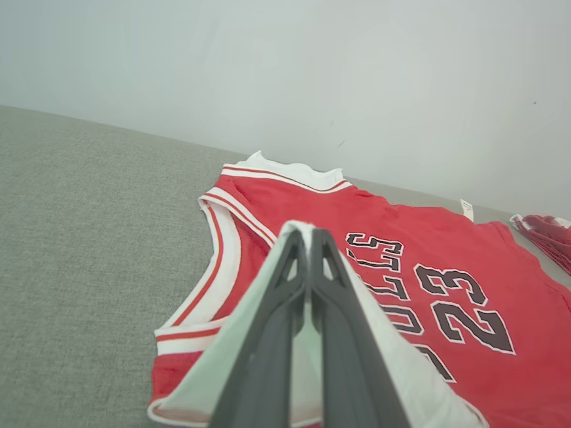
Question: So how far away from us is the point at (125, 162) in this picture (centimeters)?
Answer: about 35 cm

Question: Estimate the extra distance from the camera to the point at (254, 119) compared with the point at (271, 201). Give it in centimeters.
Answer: about 27 cm

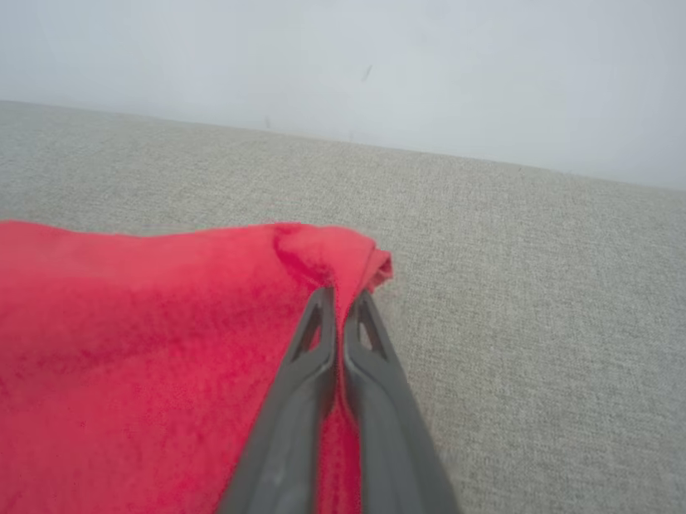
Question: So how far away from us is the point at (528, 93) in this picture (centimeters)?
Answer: about 40 cm

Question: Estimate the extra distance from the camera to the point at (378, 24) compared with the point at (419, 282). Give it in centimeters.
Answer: about 22 cm

